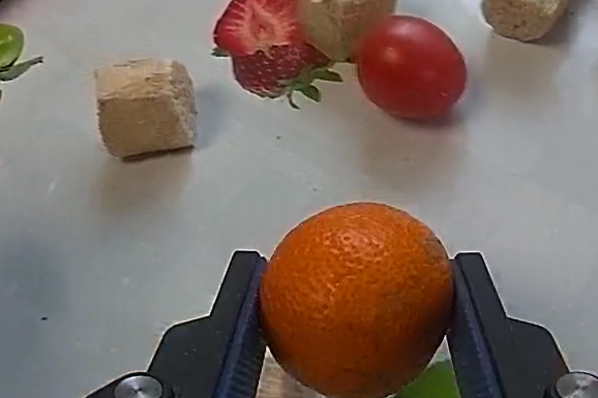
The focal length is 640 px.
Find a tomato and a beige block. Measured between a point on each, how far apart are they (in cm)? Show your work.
Tomato: at (414, 72), depth ≈ 18.9 cm
Beige block: at (143, 100), depth ≈ 19.7 cm
Gap in the image plane ≈ 8.6 cm
Depth gap = 19.7 − 18.9 = 0.8 cm
Straight-line distance = √(gap in the image plane² + depth gap²) = √(8.6² + 0.8²) = 8.6 cm
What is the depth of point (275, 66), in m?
0.23
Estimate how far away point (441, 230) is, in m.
0.18
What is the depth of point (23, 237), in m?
0.20
